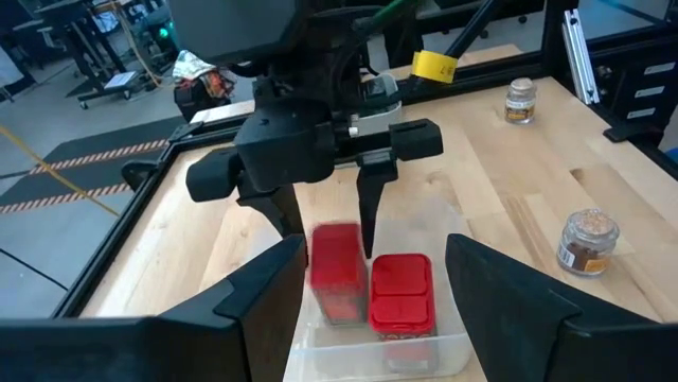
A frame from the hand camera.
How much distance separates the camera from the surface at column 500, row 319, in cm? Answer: 7.5 centimetres
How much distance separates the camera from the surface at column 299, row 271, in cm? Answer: 9.7 centimetres
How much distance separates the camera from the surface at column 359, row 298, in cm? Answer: 27.8 centimetres
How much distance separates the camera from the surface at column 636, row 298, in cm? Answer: 29.8 centimetres
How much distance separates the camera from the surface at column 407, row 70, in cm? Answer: 75.7 centimetres
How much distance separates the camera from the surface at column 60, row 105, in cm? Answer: 427.4 centimetres
